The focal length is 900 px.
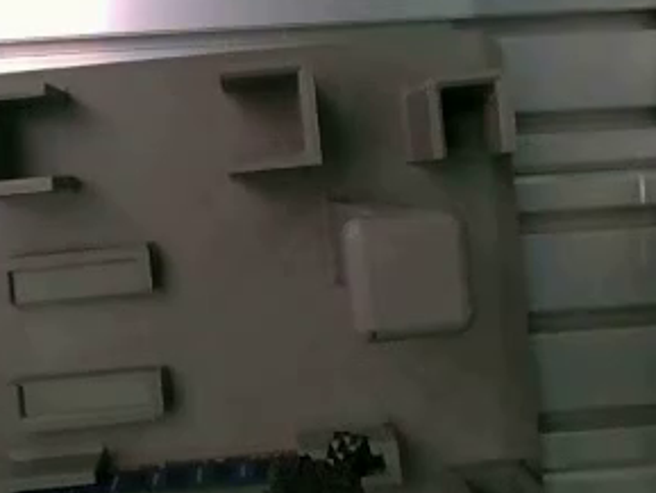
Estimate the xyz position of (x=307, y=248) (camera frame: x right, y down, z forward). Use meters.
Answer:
(-0.008, 0.000, 0.352)

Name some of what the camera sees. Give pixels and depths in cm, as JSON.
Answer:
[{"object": "grey tray", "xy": [214, 337], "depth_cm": 35.1}]

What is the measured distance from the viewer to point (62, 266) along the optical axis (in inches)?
13.13

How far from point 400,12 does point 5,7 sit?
15.8 cm

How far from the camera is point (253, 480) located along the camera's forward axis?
34.0cm

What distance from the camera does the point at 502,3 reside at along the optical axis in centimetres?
35.9

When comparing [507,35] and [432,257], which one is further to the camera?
[507,35]

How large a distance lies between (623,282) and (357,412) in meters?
0.118

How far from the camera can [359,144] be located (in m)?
0.352

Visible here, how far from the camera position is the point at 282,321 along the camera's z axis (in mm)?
353

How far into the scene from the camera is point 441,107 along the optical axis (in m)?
0.339

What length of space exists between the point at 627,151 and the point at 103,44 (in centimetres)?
21.5

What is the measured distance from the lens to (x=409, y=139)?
1.145ft

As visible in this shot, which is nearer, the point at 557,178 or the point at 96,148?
the point at 96,148

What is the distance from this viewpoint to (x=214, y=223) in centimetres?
34.7

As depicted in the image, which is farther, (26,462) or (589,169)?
(589,169)

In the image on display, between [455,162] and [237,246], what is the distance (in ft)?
0.300

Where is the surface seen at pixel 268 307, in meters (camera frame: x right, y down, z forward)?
(-0.023, 0.023, 0.352)
